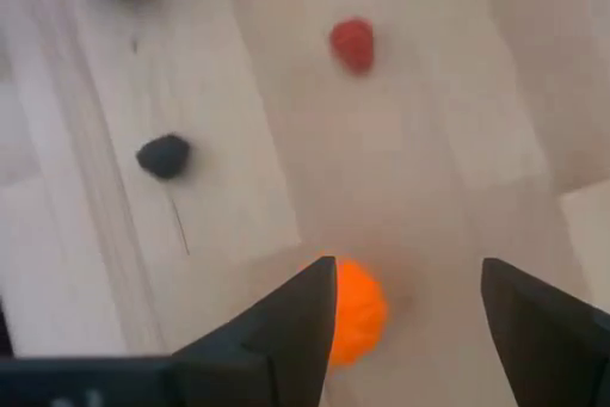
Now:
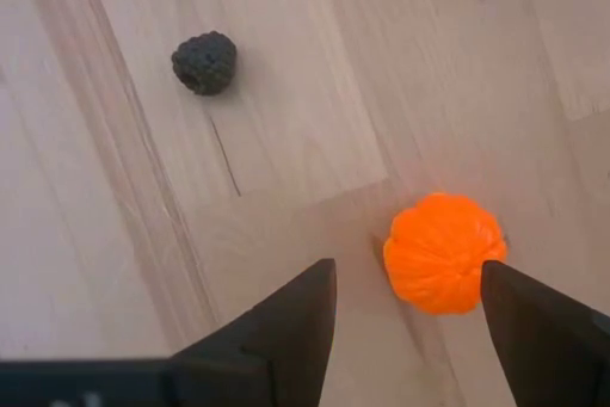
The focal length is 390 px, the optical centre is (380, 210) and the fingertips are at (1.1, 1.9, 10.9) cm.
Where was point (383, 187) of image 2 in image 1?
[298, 251]
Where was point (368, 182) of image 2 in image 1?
[287, 245]
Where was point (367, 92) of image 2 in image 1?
[288, 174]
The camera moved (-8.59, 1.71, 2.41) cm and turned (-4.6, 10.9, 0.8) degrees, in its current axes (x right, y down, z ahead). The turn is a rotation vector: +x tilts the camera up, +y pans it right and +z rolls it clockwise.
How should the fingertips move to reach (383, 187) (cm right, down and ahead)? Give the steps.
Same point in image 1: (298, 251)
Lens distortion: small
Without the rotation = (298, 251) rotated by (4.6, -10.9, -0.8) degrees = (217, 223)
Parallax in x = 217 - 383 = -166 px
Pixels from centre = 217 - 380 = -163 px
Depth = (focal length × move right - pixels from centre × move ahead) / parallax = (390 × (-8.59) - (-163) × 2.41) / (-166) = (-3350.1 - (-392.83)) / (-166) = -2957.27 / (-166) = 17.8 cm
Right of the camera = (x - centre x) × depth / focal length = (383 - 380) × 17.8 / 390 = 0.1 cm
Down from the camera = (y - centre y) × depth / focal length = (187 - 210) × 17.8 / 390 = -1.0 cm
Offset = (right, down, depth) - fingertips = (0.1, -1.0, 17.8) - (1.1, 1.9, 10.9) = (-1.0, -2.9, 6.9) cm
Between the fingers? no
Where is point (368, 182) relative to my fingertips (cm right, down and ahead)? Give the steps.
Same point in image 1: (287, 245)
Lens distortion: small
Without the rotation = (287, 245) rotated by (4.6, -10.9, -0.8) degrees = (205, 217)
Parallax in x = 205 - 368 = -163 px
Pixels from centre = 205 - 380 = -175 px
Depth = (focal length × move right - pixels from centre × move ahead) / parallax = (390 × (-8.59) - (-175) × 2.41) / (-163) = (-3350.1 - (-421.75)) / (-163) = -2928.35 / (-163) = 18.0 cm
Right of the camera = (x - centre x) × depth / focal length = (368 - 380) × 18.0 / 390 = -0.6 cm
Down from the camera = (y - centre y) × depth / focal length = (182 - 210) × 18.0 / 390 = -1.3 cm
Offset = (right, down, depth) - fingertips = (-0.6, -1.3, 18.0) - (1.1, 1.9, 10.9) = (-1.7, -3.2, 7.1) cm
Between the fingers? no
